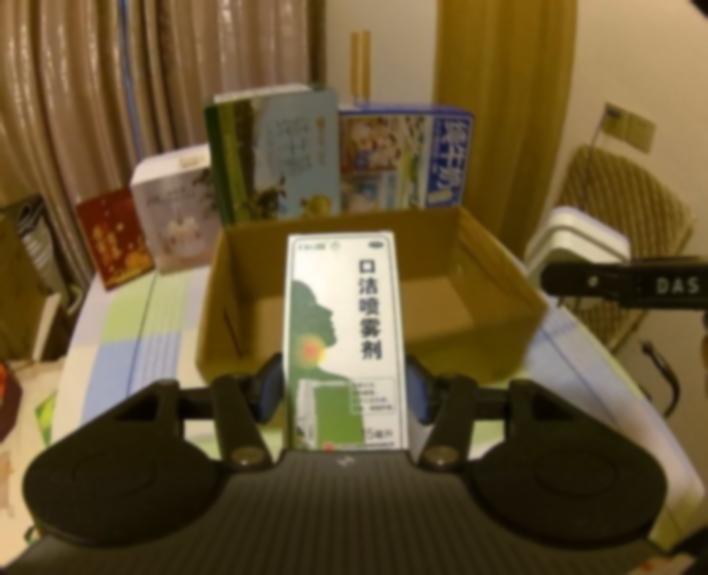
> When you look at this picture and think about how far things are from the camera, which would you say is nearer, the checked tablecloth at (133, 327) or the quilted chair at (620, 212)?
the checked tablecloth
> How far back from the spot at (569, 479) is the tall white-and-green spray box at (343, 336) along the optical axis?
~9.8 centimetres
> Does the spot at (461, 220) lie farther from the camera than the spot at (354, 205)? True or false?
false
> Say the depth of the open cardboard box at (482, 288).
~41.4 centimetres
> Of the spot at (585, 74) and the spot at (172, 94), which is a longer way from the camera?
the spot at (172, 94)
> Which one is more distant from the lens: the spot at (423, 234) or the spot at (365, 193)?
the spot at (365, 193)
